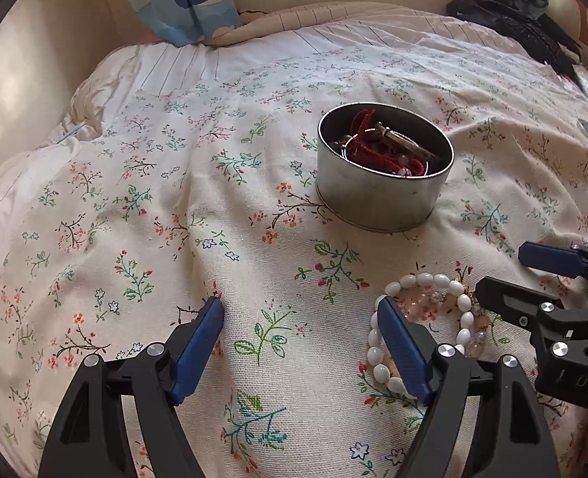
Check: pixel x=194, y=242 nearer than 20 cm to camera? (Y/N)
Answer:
Y
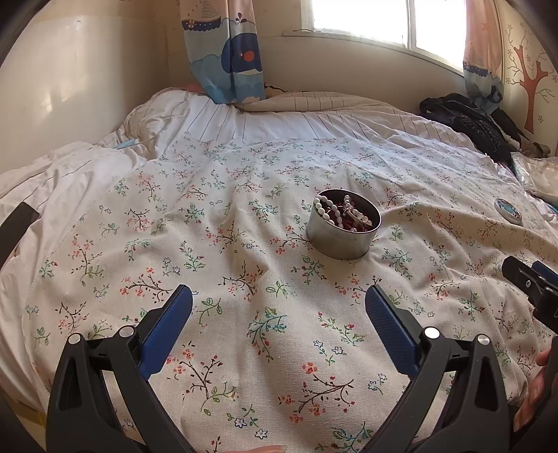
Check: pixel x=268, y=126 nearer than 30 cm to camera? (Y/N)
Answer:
N
